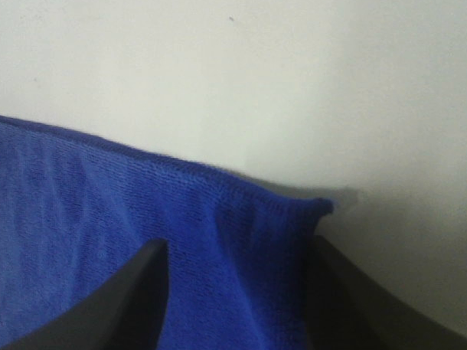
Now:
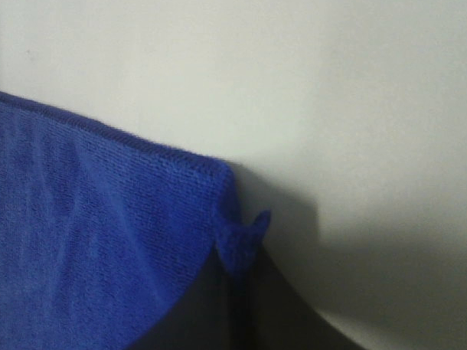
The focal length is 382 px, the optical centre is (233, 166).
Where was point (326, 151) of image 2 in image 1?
[286, 146]
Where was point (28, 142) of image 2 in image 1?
[40, 160]
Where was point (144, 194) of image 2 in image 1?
[141, 197]
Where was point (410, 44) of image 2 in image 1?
[341, 53]
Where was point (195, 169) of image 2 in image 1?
[180, 170]
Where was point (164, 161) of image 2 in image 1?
[154, 165]
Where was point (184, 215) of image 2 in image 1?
[176, 211]
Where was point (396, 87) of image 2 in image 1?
[334, 89]
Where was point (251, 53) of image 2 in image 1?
[220, 68]
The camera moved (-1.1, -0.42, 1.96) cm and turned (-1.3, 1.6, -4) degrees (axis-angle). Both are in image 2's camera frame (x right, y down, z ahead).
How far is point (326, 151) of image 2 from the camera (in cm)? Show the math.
Same point in image 1: (286, 146)
Lens distortion: small
Without the rotation = (286, 146) rotated by (1.3, -1.6, 4) degrees = (277, 141)
Parallax in x = 277 - 326 = -49 px
Pixels from centre = 277 - 233 = 44 px
Depth = (focal length × move right - pixels from centre × move ahead) / parallax = (382 × (-1.1) - 44 × 1.96) / (-49) = (-420.2 - 86.24) / (-49) = -506.44 / (-49) = 10.3 cm
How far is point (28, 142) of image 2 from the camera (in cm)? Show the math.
Same point in image 1: (40, 160)
Lens distortion: small
Without the rotation = (40, 160) rotated by (1.3, -1.6, 4) degrees = (27, 137)
Parallax in y = 137 - 142 = -5 px, too small to triangulate
Depth by eye ≈ 19.5 cm
